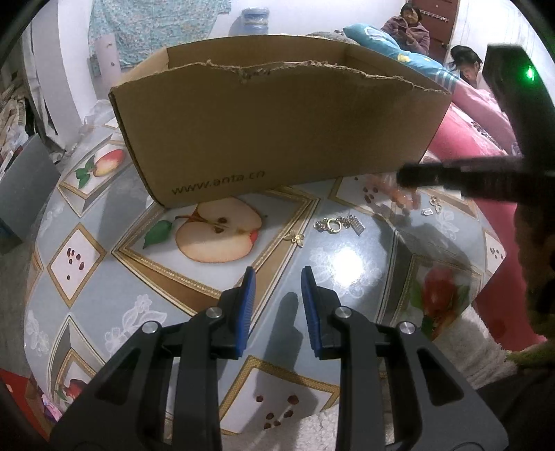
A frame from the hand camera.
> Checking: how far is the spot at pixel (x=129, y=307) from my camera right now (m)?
about 0.117 m
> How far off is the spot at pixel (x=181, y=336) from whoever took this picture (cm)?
about 6.6 cm
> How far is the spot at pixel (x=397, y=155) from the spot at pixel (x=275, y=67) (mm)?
about 163 mm
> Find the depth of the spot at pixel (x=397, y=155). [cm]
about 19.7 cm
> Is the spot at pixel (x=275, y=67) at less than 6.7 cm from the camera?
no
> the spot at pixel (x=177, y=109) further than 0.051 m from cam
yes
